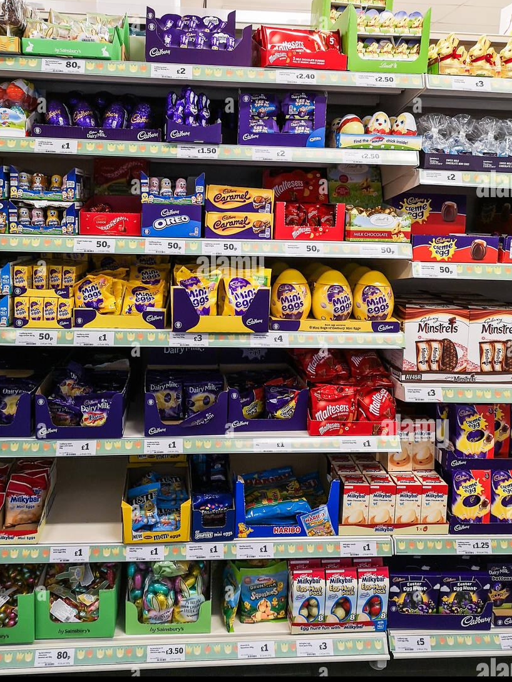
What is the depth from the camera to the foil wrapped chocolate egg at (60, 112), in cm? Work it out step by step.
Edge pixels: (44, 116), (71, 116)
Physical size across the line of sight ≈ 9.9 cm
Apparent size = 71 − 44 = 27 px
Focal length ≈ 550 px
Distance = focal length × physical size / apparent size = 550 × 9.9 / 27 = 201.7 cm
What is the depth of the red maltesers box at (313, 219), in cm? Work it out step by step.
Edge pixels: (274, 220), (345, 223)
Physical size across the line of sight ≈ 27.0 cm
Apparent size = √((345 − 274)² + (223 − 220)²) = 71 px
Distance = focal length × physical size / apparent size = 550 × 27.0 / 71 = 209.2 cm
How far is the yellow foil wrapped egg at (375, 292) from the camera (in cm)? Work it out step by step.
Edge pixels: (373, 270), (373, 321)
Physical size across the line of sight ≈ 19.8 cm
Apparent size = 321 − 270 = 51 px
Distance = focal length × physical size / apparent size = 550 × 19.8 / 51 = 213.5 cm
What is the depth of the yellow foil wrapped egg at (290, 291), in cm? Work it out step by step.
Edge pixels: (290, 268), (290, 320)
Physical size across the line of sight ≈ 20.1 cm
Apparent size = 320 − 268 = 52 px
Distance = focal length × physical size / apparent size = 550 × 20.1 / 52 = 212.6 cm
